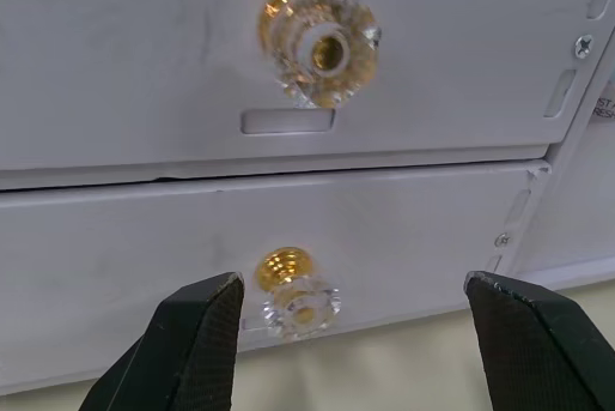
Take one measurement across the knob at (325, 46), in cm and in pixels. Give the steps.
Actual span ~ 2.2 cm
Opposite edges: (261, 46), (377, 46)
Span in the image = 377 - 261 = 116 px
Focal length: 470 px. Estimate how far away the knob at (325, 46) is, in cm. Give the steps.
Distance = focal length * actual span / span in the image = 470 * 2.2 / 116 = 8.9 cm
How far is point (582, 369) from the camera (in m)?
0.06
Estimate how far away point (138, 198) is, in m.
0.10
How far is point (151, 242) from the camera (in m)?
0.10
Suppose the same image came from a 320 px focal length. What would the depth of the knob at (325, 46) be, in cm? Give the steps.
Distance = focal length * actual span / span in the image = 320 * 2.2 / 116 = 6.1 cm
